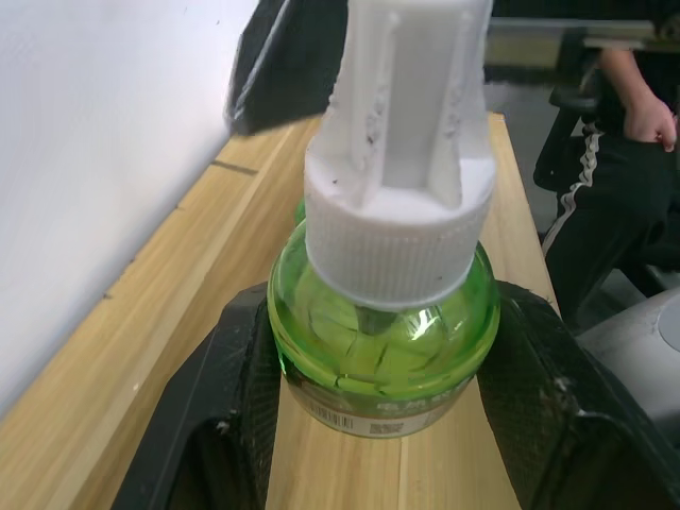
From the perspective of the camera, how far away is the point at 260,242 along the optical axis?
0.996 feet

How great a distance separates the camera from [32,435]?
0.19 metres

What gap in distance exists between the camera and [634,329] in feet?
0.90

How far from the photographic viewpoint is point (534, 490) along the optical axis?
63mm

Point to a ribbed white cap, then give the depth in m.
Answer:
(403, 202), 0.053 m

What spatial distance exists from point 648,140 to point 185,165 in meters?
0.93

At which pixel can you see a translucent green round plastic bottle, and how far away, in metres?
(383, 339), 0.064 metres

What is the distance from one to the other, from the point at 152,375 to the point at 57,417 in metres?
0.04

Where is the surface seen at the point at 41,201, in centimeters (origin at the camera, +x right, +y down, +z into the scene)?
(-15.5, -2.6, 21.9)

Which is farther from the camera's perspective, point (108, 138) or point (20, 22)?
point (108, 138)

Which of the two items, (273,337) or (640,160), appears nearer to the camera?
(273,337)

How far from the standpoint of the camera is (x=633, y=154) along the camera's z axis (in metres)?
0.83

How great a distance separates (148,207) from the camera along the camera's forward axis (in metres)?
0.31

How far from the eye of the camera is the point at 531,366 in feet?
0.21

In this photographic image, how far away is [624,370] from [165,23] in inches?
15.20

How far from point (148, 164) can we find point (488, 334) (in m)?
0.29

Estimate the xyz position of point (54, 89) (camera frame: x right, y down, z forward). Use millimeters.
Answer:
(-144, -81, 212)

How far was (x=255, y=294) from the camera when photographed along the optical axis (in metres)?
0.08

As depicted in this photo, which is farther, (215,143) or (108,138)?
(215,143)
